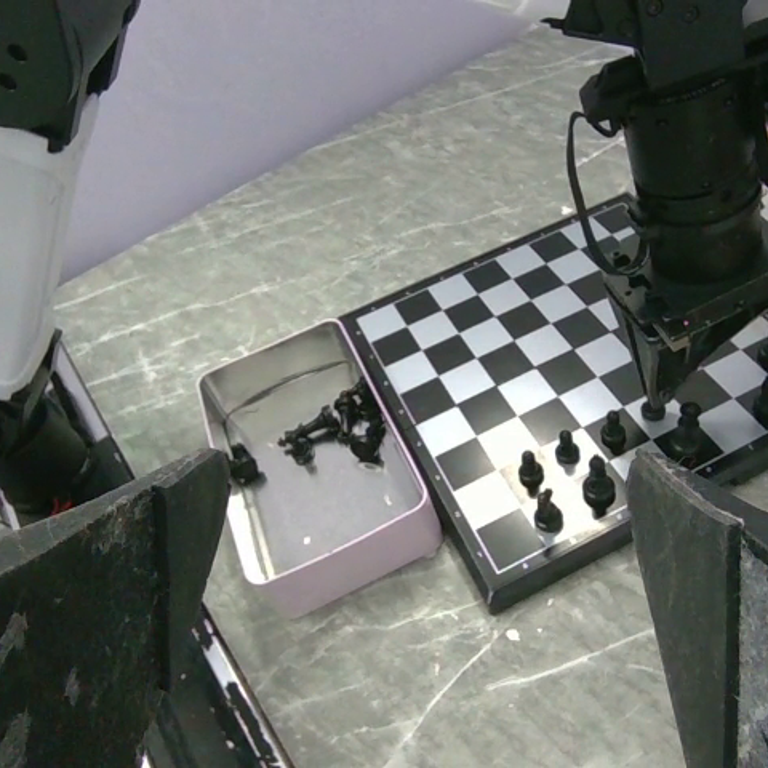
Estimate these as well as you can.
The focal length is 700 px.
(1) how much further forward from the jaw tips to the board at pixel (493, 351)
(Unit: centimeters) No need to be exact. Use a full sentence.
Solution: Counting only the direction the gripper points, the board at pixel (493, 351) is ahead of the jaw tips by 27 cm.
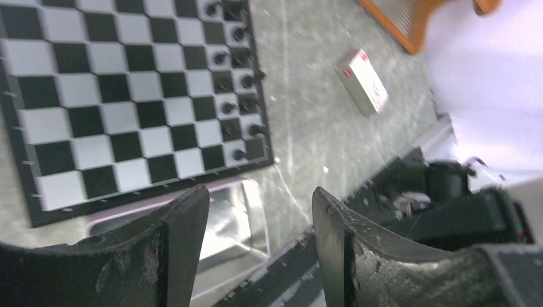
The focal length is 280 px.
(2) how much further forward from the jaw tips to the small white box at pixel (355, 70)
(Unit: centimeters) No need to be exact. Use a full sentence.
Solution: Counting only the direction the gripper points, the small white box at pixel (355, 70) is ahead of the jaw tips by 34 cm.
